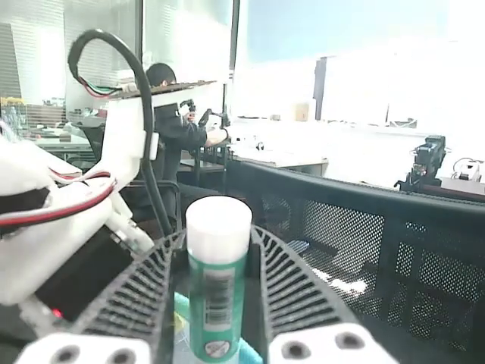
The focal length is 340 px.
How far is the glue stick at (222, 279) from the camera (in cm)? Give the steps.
Physical span ≈ 1.9 cm
Edge pixels: (189, 278), (244, 281)
Apparent span = √((244 - 189)² + (281 - 278)²) = 55 px
Depth = focal length × physical span / apparent span = 340 × 1.9 / 55 = 11.7 cm
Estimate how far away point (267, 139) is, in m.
2.509
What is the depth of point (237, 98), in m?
2.803
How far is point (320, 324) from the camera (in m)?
0.081
